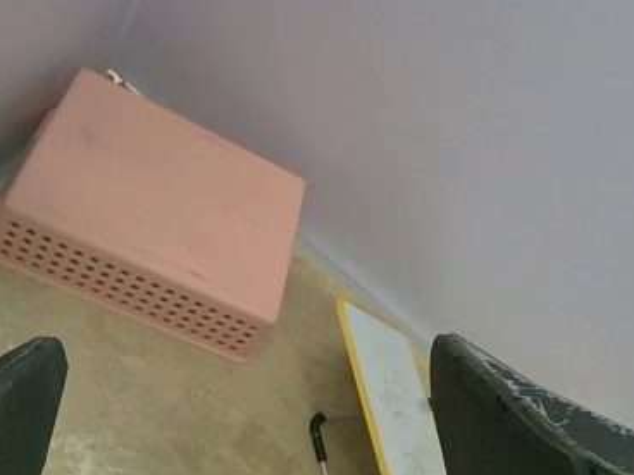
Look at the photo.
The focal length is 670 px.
measured depth of the surface at column 133, row 66 (centimeters)	78.3
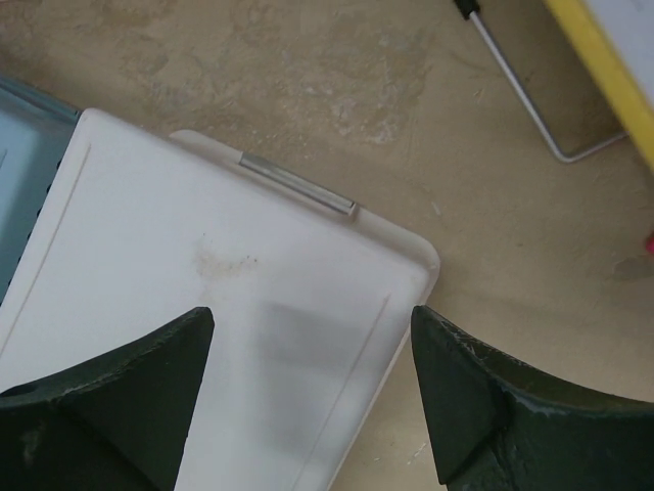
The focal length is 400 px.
measured depth of the surface at column 115, row 435 (centimeters)	8.0
